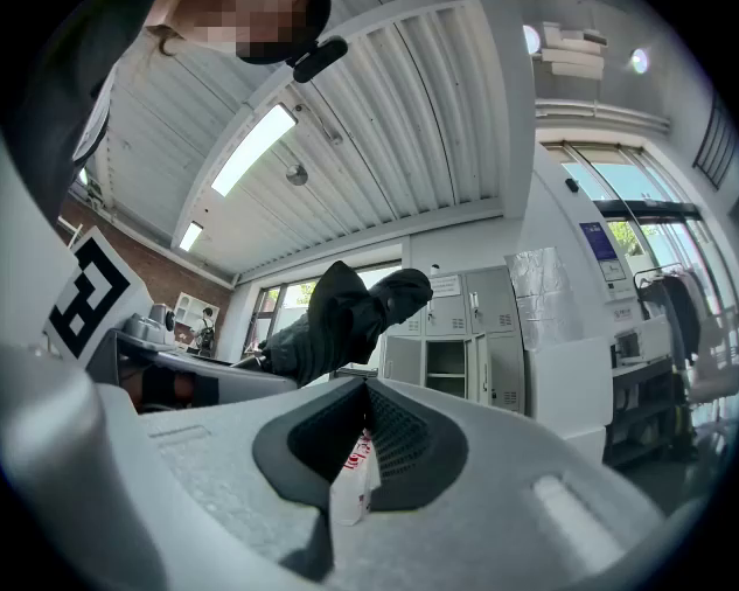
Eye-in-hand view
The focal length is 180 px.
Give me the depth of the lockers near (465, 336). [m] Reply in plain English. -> From the lens, the lockers near (465, 336) is about 0.982 m away.
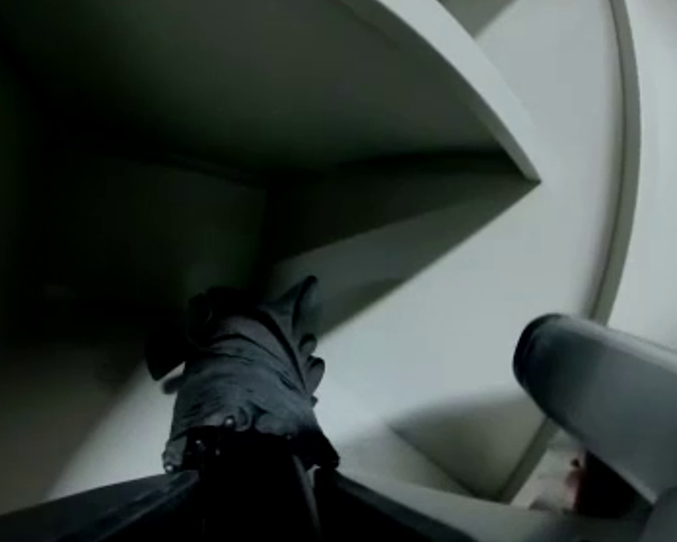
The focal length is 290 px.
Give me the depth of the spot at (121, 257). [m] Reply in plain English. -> From the lens, the spot at (121, 257) is about 0.291 m away.
